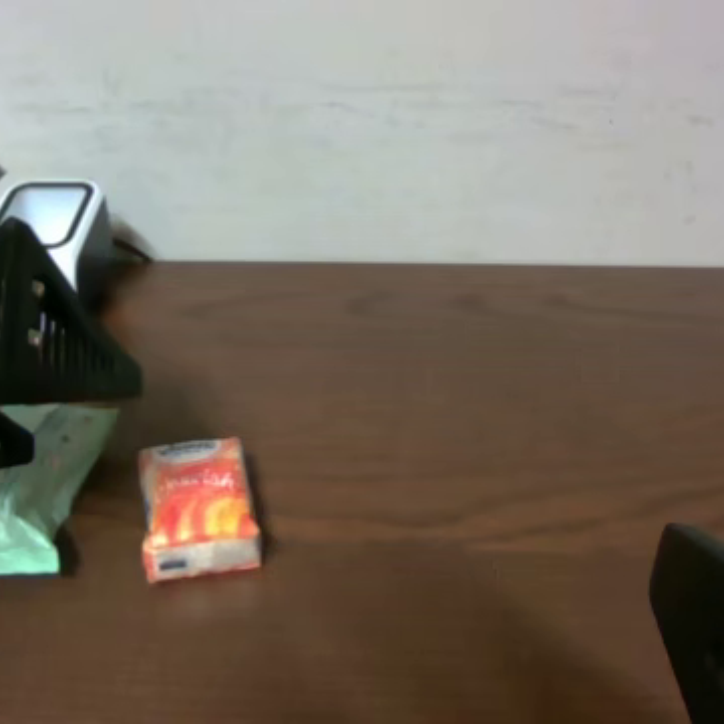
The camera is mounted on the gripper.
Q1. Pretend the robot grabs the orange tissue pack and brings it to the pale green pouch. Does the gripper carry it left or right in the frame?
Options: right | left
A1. left

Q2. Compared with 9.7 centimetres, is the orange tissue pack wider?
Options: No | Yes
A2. No

